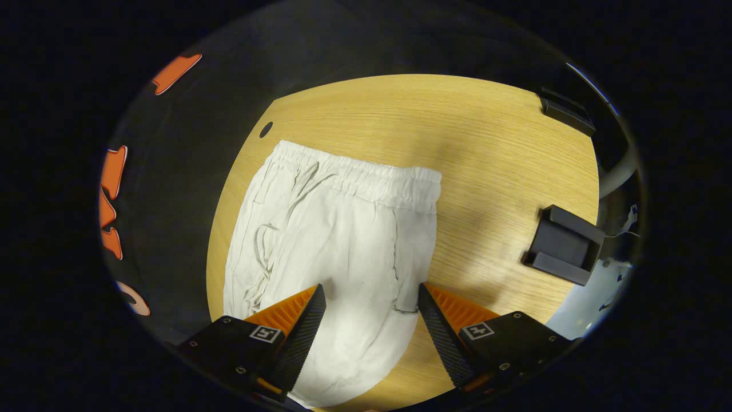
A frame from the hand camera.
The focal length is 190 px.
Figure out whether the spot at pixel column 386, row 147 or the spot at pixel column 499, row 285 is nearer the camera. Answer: The spot at pixel column 499, row 285.
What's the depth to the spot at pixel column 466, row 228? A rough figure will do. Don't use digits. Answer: Fourteen centimetres.
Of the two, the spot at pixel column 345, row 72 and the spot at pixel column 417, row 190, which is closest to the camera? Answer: The spot at pixel column 417, row 190.
